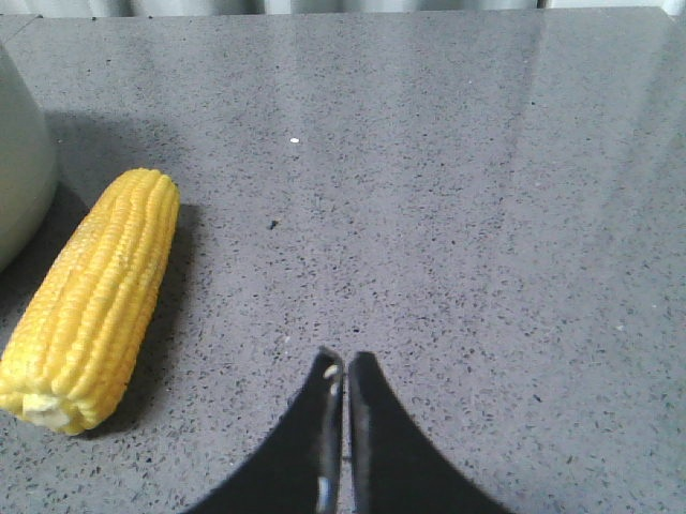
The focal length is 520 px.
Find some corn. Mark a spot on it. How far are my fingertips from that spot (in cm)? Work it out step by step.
Where the fingertips would meet: pixel (350, 388), depth ≈ 11.7 cm
Corn: pixel (98, 301), depth ≈ 23.2 cm
Ahead = object depth − fingertip depth = 23.2 − 11.7 = 11.5 cm
Right of the fingertips ≈ -11.0 cm
Down from the fingertips ≈ -0.7 cm
Total distance = √(ahead² + right² + down²) = √(11.5² + (-11.0)² + (-0.7)²) = 15.9 cm
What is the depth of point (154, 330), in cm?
27.5
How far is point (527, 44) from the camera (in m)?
0.513
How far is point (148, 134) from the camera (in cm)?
41.4
